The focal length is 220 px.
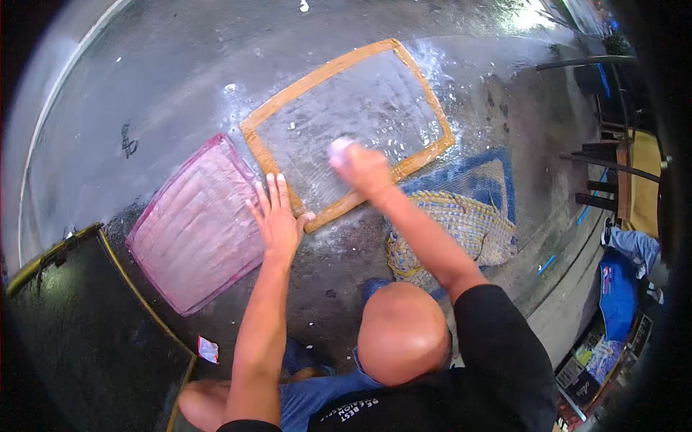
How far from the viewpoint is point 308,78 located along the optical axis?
0.44m

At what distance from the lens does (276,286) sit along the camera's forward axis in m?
0.36

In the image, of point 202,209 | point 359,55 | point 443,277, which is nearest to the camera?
point 443,277

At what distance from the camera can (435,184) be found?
54.2 cm

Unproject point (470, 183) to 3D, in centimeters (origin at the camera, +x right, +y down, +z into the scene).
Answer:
(38.7, -8.6, 55.5)

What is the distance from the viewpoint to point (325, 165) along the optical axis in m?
0.50

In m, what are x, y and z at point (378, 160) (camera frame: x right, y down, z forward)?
(0.087, -0.109, 0.441)

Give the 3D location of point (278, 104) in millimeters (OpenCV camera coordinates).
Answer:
(-131, -248, 449)

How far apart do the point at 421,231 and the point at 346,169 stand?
0.20 metres

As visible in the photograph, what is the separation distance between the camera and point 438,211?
0.56 meters

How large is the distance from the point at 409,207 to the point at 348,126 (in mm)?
227

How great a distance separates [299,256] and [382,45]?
23.13 inches

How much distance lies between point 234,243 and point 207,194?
14.4cm

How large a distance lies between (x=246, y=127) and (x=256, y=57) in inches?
7.67

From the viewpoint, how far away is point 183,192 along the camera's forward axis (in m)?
0.47

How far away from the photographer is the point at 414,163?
1.700 feet

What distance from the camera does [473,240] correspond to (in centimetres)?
57.0

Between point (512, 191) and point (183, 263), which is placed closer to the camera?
point (183, 263)

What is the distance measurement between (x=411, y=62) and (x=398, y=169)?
29.6 centimetres

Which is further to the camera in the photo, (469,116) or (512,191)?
(512,191)

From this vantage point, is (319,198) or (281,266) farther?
(319,198)

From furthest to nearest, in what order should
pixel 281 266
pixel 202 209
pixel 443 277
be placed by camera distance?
pixel 202 209, pixel 281 266, pixel 443 277

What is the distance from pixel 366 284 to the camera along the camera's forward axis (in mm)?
605
